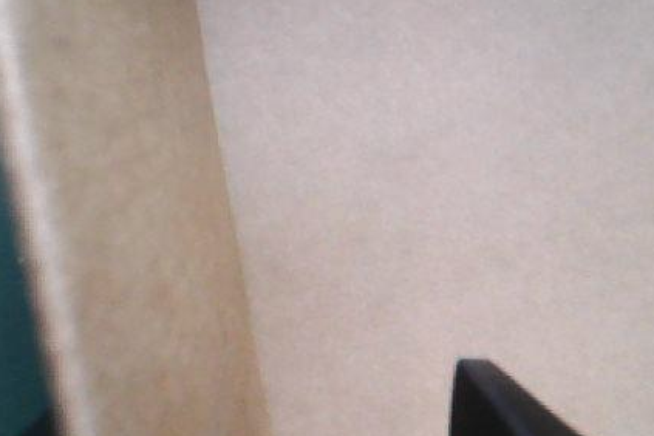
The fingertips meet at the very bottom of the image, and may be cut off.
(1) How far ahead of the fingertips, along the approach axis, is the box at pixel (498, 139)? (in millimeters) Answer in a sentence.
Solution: Along the tool axis, the box at pixel (498, 139) sits beyond the tool tip by 76 millimeters.
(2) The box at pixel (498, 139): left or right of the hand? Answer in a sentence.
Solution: Aligning the TCP with the box at pixel (498, 139) requires a shift to the right.
